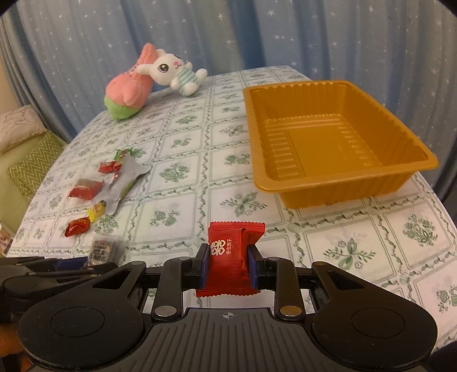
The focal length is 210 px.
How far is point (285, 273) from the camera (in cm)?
8.0
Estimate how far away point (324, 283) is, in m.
0.069
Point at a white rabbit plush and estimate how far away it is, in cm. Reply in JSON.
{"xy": [171, 69], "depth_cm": 49.2}
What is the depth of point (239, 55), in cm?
63.2
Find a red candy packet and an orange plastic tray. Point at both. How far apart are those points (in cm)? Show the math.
Red candy packet: at (234, 237), depth: about 13.6 cm
Orange plastic tray: at (314, 148), depth: about 29.4 cm
Difference across the image: about 15.8 cm
Depth difference = 29.4 - 13.6 = 15.8 cm
Straight-line distance = sqrt(difference across the image^2 + depth difference^2) = sqrt(15.8^2 + 15.8^2) = 22.3 cm
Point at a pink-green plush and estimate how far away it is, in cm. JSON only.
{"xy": [128, 86], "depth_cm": 46.6}
